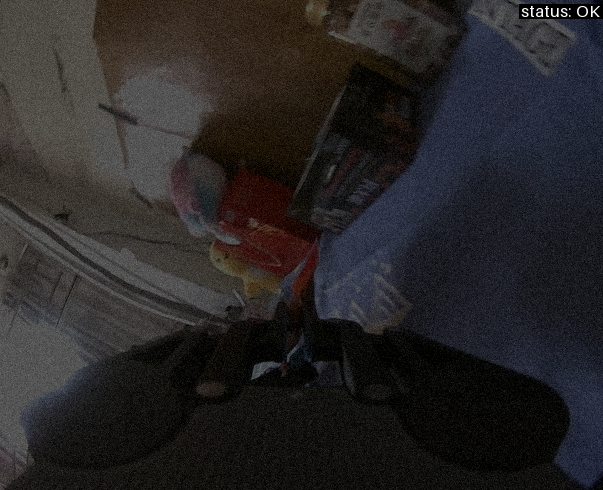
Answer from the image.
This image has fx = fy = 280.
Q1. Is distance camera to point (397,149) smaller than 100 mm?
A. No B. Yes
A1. A. No

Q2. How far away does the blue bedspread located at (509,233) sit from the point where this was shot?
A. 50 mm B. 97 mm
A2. B. 97 mm

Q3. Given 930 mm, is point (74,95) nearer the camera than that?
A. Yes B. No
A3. A. Yes

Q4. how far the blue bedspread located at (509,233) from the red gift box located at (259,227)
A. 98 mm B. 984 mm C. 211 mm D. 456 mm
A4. D. 456 mm

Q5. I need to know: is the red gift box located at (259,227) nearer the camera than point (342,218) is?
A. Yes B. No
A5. B. No

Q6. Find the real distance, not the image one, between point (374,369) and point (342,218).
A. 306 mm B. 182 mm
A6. A. 306 mm

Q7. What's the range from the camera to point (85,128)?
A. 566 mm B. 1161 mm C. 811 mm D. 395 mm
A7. A. 566 mm

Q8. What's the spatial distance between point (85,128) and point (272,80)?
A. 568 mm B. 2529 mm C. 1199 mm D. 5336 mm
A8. A. 568 mm

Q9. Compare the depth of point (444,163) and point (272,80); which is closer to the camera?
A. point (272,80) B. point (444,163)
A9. B. point (444,163)

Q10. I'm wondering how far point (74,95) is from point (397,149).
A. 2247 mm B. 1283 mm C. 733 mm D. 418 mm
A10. C. 733 mm

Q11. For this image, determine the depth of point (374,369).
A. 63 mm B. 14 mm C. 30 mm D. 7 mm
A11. A. 63 mm

